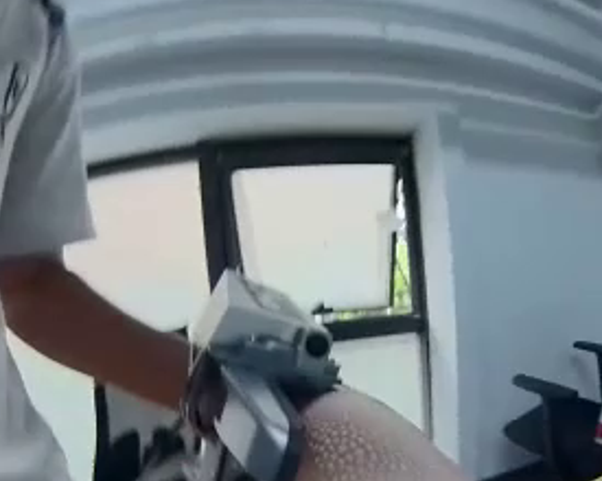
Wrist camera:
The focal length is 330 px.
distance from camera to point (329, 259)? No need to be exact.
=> Approximately 1.7 m.
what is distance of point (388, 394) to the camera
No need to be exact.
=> Approximately 1.4 m.
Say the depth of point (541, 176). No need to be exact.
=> Approximately 1.3 m.
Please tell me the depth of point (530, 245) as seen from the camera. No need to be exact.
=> Approximately 1.3 m.
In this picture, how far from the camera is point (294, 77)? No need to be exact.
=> Approximately 1.3 m.
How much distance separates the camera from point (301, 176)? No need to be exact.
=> Approximately 1.6 m.
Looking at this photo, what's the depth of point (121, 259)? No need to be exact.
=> Approximately 1.5 m.
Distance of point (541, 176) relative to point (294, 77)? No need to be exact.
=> Approximately 1.1 m.
